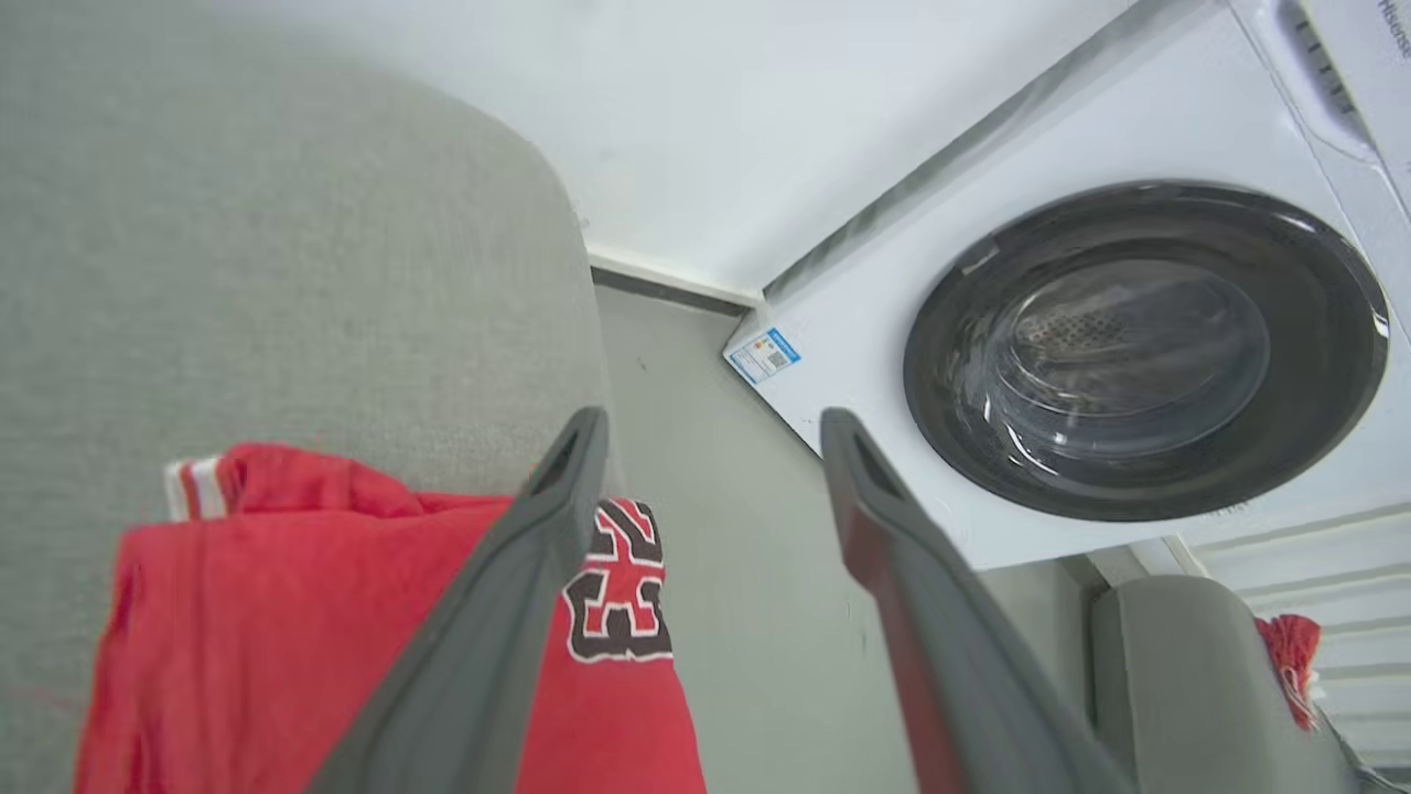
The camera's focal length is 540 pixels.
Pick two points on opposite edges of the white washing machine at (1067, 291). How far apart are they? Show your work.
Actual size ≈ 72.5 cm
Edges: (1067, 57), (1067, 554)
Apparent size = 554 - 57 = 497 px
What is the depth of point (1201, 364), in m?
0.654
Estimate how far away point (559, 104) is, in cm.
58.1
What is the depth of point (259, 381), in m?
0.195
